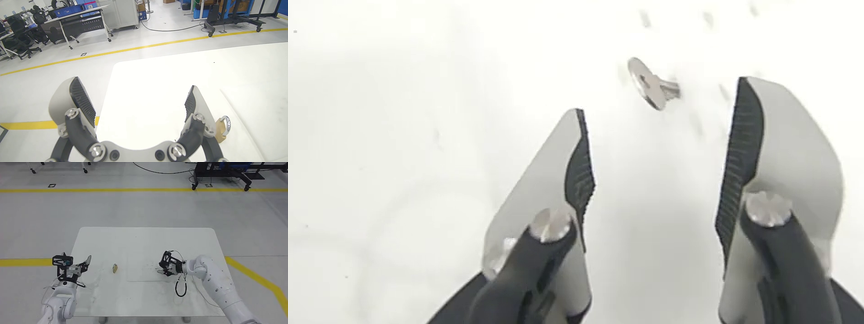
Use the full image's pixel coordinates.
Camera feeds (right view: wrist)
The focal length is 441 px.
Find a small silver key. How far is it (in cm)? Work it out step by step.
Pixel: (653, 84)
Edges: (628, 71), (672, 100)
Size in the image = sqrt((672 - 628)^2 + (100 - 71)^2) = 53 px
Actual size: about 2.0 cm
Depth = focal length * actual size / size in the image = 441 * 2.0 / 53 = 16.6 cm
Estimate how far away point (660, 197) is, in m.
0.16
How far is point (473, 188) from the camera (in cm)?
17.1
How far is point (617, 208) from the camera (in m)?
0.16
